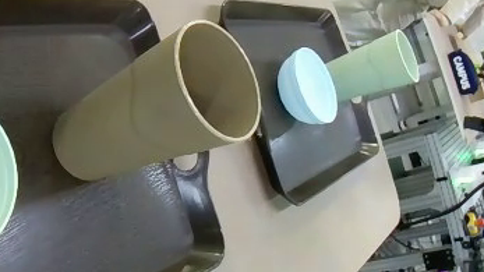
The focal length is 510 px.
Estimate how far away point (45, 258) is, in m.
0.406
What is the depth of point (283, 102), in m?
0.724
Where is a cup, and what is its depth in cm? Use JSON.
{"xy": [186, 98], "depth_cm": 31.0}
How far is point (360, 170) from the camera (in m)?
1.008
